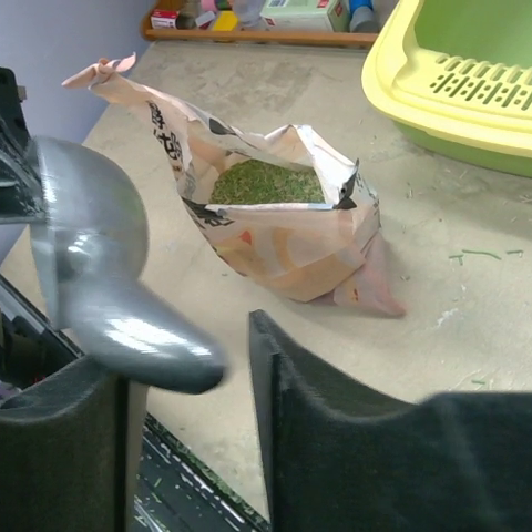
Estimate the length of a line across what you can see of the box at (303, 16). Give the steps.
Physical span ≈ 11.4 cm
Edge pixels: (263, 16), (348, 16)
Span in the image = 348 - 263 = 85 px
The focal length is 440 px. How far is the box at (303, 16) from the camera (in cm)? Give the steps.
Depth = focal length · physical span / span in the image = 440 · 11.4 / 85 = 59.0 cm
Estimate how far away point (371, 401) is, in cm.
7.3
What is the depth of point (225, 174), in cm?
31.9
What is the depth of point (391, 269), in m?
0.415
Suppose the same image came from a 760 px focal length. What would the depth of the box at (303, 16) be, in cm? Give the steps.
Depth = focal length · physical span / span in the image = 760 · 11.4 / 85 = 101.9 cm
